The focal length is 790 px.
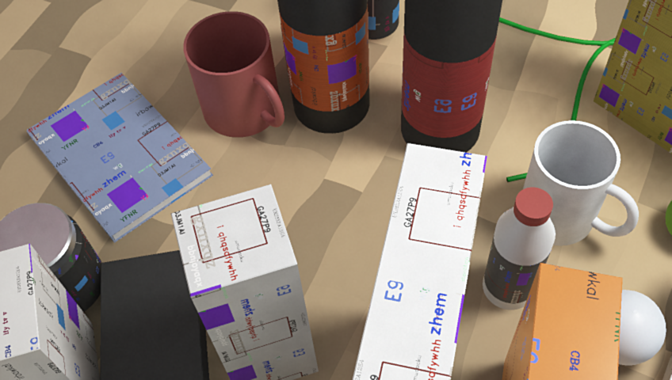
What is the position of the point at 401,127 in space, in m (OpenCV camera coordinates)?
(0.072, -0.070, 0.871)

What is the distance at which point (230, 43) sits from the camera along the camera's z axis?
883 mm

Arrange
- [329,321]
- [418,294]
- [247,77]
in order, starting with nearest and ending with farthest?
[418,294], [329,321], [247,77]

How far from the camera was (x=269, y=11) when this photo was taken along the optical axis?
99.1cm

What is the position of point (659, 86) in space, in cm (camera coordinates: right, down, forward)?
(32.8, -10.5, 79.7)

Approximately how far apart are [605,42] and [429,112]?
0.278 m

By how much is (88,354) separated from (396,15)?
0.514 metres

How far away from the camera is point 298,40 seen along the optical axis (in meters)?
0.767

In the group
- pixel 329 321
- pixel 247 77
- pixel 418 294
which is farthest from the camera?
pixel 247 77

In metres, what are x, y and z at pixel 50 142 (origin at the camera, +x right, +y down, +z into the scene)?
(-0.319, -0.053, 0.877)

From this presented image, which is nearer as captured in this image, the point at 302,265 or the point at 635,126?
the point at 302,265

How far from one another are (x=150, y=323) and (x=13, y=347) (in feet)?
0.523

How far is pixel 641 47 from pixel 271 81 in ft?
1.248

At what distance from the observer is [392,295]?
473 millimetres

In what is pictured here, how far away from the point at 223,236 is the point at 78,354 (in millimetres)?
217

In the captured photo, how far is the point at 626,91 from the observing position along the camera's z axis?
32.95 inches

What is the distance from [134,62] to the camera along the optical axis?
955mm

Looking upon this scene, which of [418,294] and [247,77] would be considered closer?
[418,294]

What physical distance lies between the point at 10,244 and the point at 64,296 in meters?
0.072

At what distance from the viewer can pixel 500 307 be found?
75.7 centimetres

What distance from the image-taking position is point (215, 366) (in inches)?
29.14

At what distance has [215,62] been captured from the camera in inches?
35.30

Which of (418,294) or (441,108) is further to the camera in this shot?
(441,108)
